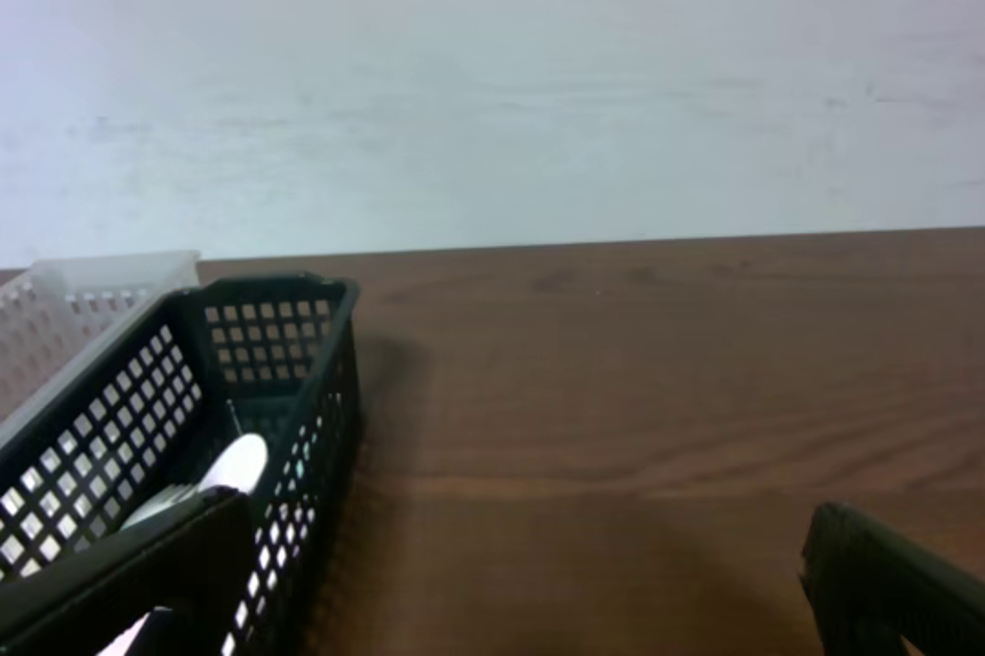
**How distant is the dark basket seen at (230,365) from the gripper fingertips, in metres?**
That's about 0.359 metres.

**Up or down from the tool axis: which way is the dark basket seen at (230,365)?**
Move the gripper down.

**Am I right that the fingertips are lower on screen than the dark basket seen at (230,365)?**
Yes.

